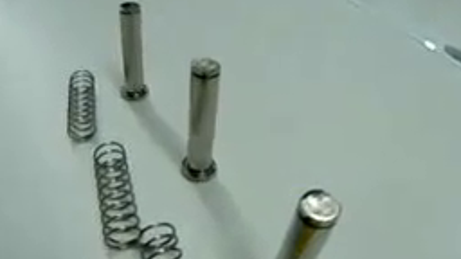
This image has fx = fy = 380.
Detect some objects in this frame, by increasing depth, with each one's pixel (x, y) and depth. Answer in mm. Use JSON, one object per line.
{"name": "metal spring", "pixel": [116, 193], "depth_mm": 170}
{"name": "silver metal pin", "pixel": [198, 162], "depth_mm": 173}
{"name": "metal spring", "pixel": [81, 110], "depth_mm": 214}
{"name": "silver metal pin", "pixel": [134, 87], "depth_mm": 221}

